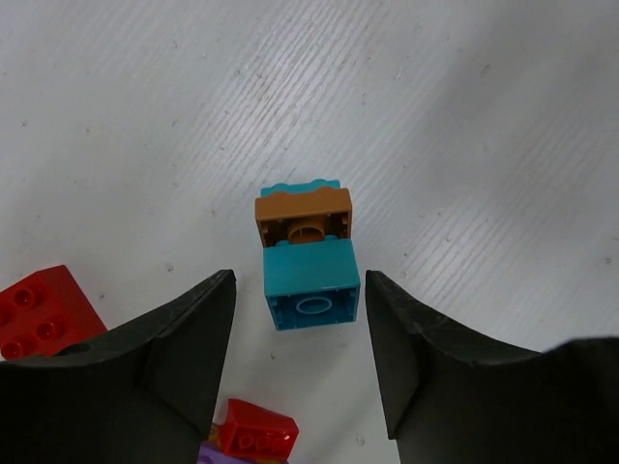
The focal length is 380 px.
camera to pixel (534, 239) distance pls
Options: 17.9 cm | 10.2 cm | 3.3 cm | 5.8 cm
17.9 cm
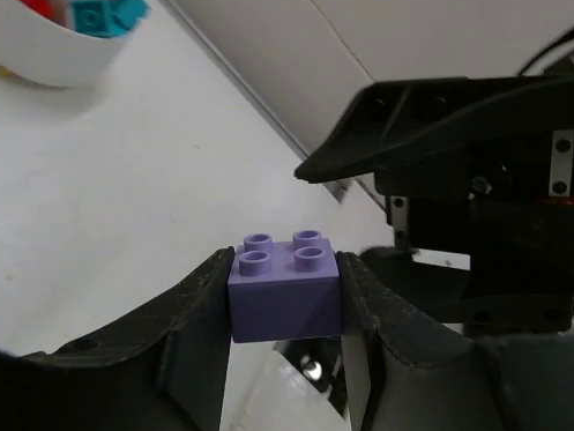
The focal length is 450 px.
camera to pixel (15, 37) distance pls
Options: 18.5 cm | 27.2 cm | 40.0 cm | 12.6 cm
40.0 cm
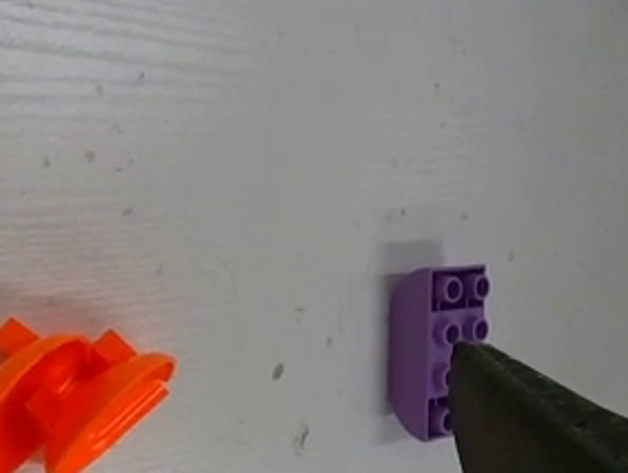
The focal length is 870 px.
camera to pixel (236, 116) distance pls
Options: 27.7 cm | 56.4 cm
27.7 cm
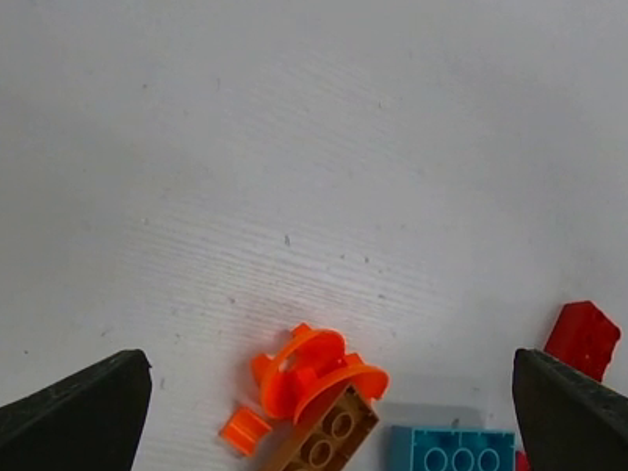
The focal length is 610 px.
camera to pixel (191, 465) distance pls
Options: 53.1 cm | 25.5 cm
25.5 cm
